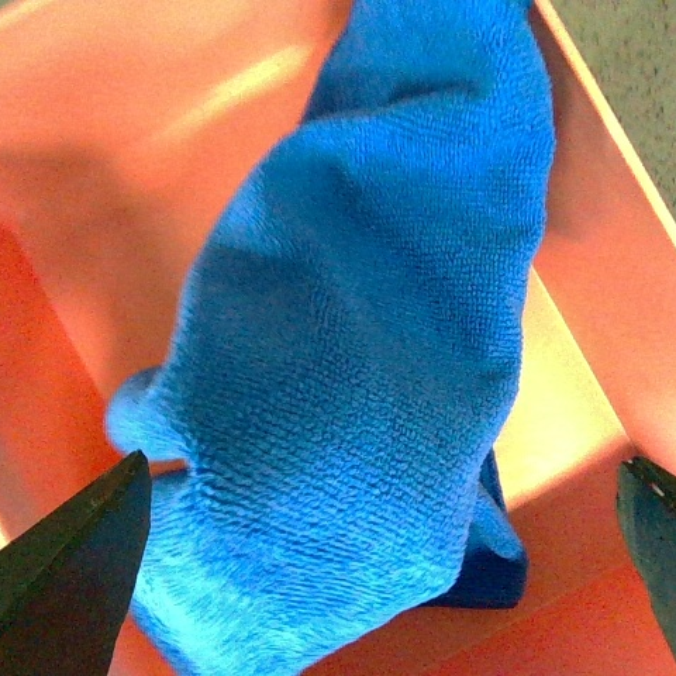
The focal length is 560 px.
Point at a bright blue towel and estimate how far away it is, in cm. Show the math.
Pixel: (357, 366)
Endpoints: (177, 325), (520, 349)
Apparent size = √((520 − 177)² + (349 − 325)²) = 344 px
Actual size ≈ 10.7 cm
Distance = focal length × actual size ÷ apparent size = 560 × 10.7 ÷ 344 = 17.4 cm
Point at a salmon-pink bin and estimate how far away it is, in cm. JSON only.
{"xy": [48, 211], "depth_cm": 30.0}
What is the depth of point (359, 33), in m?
0.21
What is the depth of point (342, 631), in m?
0.15
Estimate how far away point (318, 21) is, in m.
0.28
